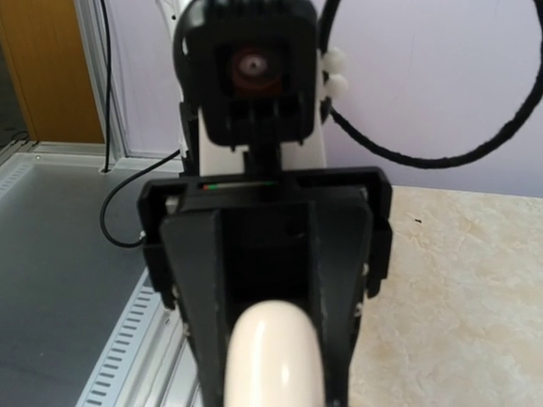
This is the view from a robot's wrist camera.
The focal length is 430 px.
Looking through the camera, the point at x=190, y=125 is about 29 centimetres away.
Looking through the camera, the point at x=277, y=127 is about 13 centimetres away.
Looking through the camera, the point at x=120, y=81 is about 71 centimetres away.
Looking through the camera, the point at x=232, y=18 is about 10 centimetres away.
